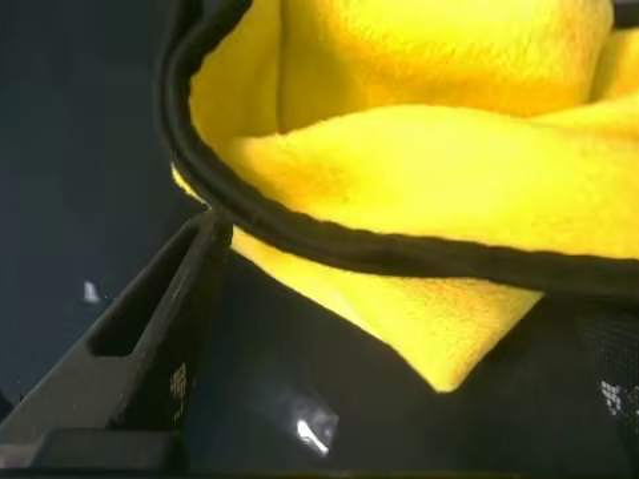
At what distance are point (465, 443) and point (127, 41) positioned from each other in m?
0.305

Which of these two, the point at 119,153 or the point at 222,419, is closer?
the point at 222,419

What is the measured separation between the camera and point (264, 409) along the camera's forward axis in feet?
0.729

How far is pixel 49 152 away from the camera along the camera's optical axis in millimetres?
346

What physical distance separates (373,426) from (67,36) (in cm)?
34.5

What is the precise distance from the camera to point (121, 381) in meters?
0.074

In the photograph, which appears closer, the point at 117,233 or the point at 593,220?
the point at 593,220

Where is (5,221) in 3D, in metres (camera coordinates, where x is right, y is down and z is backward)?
(-0.263, -0.015, -0.387)

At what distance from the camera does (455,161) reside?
10.4 cm

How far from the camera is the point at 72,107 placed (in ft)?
1.080

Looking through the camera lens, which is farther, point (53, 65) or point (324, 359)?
point (53, 65)

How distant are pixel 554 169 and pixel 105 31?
1.036 feet

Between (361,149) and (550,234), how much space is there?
0.167 feet

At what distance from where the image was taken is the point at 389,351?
0.182 meters

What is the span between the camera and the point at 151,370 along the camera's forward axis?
0.077 meters

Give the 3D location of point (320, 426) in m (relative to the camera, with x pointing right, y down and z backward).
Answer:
(0.001, 0.088, -0.202)

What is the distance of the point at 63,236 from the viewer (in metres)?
0.336

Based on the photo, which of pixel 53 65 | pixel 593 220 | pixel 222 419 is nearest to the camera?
pixel 593 220

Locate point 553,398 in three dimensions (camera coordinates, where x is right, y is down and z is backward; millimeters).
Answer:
(82, 56, -144)

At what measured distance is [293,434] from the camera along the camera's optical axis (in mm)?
211

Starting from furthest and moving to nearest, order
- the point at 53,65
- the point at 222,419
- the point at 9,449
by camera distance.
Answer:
1. the point at 53,65
2. the point at 222,419
3. the point at 9,449

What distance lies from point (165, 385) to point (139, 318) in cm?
1.5

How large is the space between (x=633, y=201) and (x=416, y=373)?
4.38 inches
